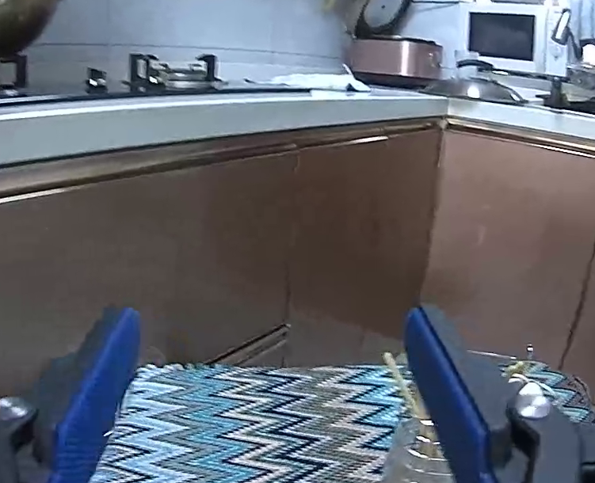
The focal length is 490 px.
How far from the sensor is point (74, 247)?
0.492 meters

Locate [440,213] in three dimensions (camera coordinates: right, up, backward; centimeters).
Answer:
(38.4, 7.0, -127.0)

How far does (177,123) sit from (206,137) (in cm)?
5.1

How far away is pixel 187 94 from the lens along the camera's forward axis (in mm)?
681

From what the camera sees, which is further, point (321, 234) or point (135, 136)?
point (321, 234)

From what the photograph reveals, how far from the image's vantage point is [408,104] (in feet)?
3.269

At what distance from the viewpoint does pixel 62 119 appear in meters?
0.431

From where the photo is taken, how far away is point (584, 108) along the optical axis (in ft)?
4.093

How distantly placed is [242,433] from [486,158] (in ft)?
3.039

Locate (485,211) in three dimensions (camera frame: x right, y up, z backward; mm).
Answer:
(484, 67, -1188)

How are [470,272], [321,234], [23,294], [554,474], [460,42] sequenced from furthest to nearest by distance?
[460,42]
[470,272]
[321,234]
[23,294]
[554,474]

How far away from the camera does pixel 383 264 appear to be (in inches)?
43.84

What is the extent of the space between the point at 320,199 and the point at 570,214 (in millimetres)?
655

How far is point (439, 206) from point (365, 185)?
40.1 cm

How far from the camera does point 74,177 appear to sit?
18.41 inches

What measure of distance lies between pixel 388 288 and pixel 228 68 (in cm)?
75.5

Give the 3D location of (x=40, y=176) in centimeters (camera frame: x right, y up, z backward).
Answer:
(-25.7, 6.0, -43.4)

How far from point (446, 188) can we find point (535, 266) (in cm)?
31.7

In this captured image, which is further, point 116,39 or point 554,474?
point 116,39

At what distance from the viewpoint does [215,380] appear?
2.000 ft

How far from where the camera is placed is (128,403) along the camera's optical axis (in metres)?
0.549

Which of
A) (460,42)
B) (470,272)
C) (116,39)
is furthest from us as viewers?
(460,42)
